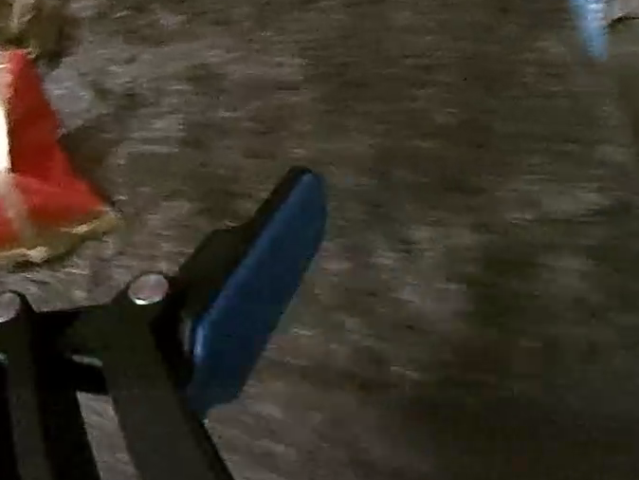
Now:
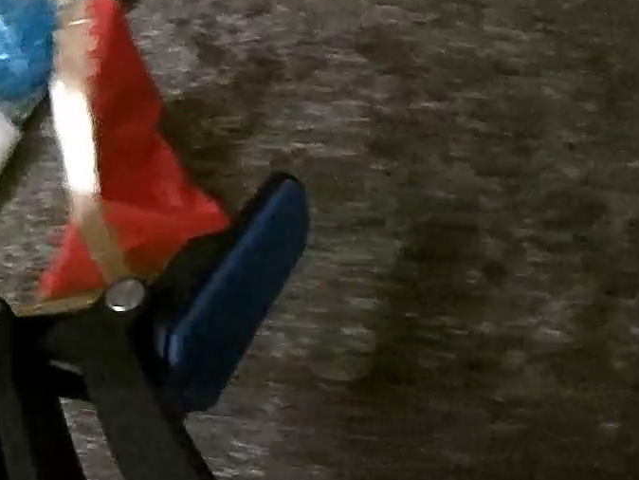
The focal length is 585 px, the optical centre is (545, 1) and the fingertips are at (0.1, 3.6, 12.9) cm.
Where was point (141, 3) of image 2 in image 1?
[62, 63]
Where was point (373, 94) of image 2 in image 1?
[193, 110]
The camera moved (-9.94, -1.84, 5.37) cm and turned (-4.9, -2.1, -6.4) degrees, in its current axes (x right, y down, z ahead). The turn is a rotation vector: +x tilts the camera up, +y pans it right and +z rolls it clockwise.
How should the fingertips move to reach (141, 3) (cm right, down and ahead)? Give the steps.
In image 1: (62, 63)
Lens distortion: too large to triangulate
Estimated depth ≈ 21.6 cm
Right of the camera ≈ -18.0 cm
Down from the camera ≈ 0.1 cm
Offset = (right, down, depth) - fingertips = (-18.0, 0.1, 21.6) - (0.1, 3.6, 12.9) = (-18.1, -3.5, 8.7) cm
Between the fingers? no
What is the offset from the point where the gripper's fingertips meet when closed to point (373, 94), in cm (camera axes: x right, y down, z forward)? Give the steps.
In image 1: (193, 110)
Lens distortion: too large to triangulate
Estimated depth ≈ 18.4 cm
Right of the camera ≈ -5.6 cm
Down from the camera ≈ 3.0 cm
Offset = (right, down, depth) - fingertips = (-5.6, 3.0, 18.4) - (0.1, 3.6, 12.9) = (-5.7, -0.6, 5.5) cm
Between the fingers? no
